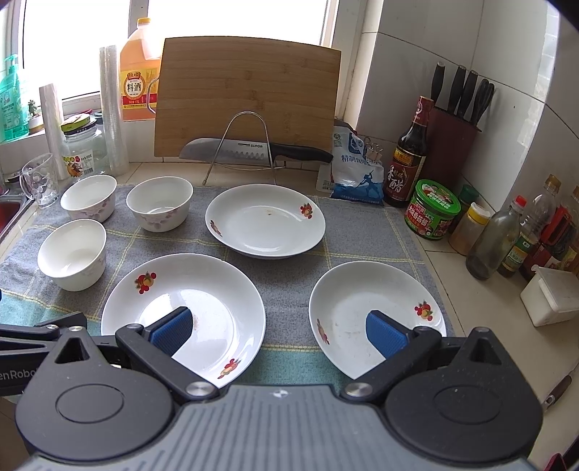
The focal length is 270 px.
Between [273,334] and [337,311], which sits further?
[337,311]

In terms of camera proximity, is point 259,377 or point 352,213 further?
point 352,213

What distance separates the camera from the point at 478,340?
70 mm

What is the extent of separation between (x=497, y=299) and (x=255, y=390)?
528mm

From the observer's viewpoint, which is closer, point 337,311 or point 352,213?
point 337,311

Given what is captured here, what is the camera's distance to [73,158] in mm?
425

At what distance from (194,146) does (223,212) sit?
16.2cm

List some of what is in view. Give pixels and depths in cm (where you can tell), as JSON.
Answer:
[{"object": "small plate", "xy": [349, 302], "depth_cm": 33.8}, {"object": "white box", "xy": [552, 295]}]

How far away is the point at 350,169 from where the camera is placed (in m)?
0.514

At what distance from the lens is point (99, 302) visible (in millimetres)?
288

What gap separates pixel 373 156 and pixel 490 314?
0.388 meters

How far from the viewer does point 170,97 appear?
16.99 inches

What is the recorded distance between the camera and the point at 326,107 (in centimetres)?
48.1

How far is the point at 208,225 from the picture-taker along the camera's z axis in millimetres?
376

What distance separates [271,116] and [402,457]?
1.745 feet

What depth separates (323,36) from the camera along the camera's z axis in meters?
0.528

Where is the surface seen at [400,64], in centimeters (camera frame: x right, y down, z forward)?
(26.0, -39.4, 43.6)

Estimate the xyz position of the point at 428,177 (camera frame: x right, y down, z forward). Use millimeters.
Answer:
(319, -151, 501)
